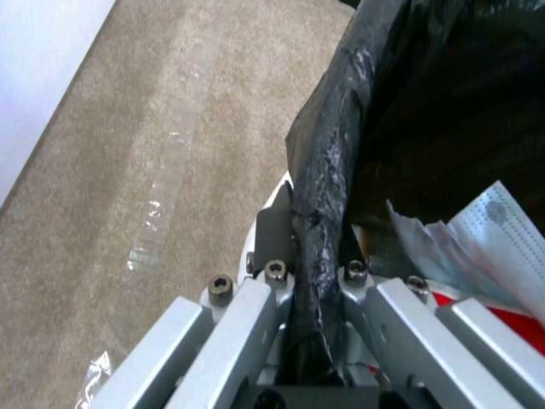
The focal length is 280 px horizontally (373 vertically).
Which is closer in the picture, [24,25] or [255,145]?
[24,25]

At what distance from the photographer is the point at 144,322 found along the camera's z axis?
1.417 feet

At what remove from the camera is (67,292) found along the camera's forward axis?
41.9cm

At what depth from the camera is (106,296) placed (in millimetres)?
430

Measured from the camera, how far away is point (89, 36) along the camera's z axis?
54.1 centimetres

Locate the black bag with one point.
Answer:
(442,103)

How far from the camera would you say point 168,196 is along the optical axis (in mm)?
510

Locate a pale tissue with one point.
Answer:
(483,250)

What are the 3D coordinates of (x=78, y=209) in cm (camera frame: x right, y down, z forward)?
(-32.6, 0.8, 46.3)

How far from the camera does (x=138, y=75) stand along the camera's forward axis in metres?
0.583

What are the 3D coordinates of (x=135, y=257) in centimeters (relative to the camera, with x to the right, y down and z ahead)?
(-22.6, 6.7, 46.0)

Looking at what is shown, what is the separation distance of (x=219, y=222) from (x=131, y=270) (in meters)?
0.157

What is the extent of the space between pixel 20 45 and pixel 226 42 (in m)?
0.397

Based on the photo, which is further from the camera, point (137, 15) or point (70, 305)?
point (137, 15)

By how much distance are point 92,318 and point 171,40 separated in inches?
18.52

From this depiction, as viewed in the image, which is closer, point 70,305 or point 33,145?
point 70,305

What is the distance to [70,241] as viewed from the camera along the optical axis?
44.4cm

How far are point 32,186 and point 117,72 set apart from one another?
231mm

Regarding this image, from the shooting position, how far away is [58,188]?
46.7 cm
